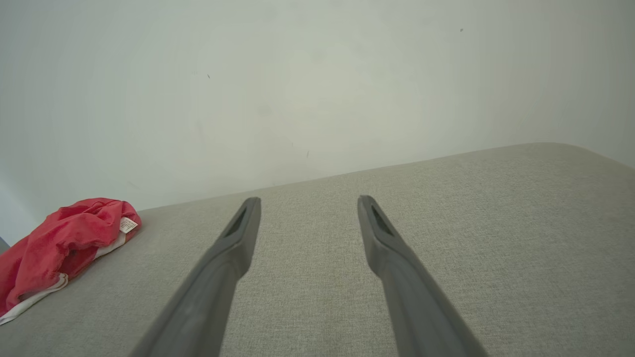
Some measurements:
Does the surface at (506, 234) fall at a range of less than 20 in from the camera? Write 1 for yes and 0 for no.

1

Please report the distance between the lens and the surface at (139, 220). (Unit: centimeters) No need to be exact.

47 cm

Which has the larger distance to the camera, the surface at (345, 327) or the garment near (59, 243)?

the garment near (59, 243)

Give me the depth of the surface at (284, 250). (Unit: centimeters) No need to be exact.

30 cm

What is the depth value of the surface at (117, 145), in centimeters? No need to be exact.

71 cm

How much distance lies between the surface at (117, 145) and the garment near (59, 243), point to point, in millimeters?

484 mm

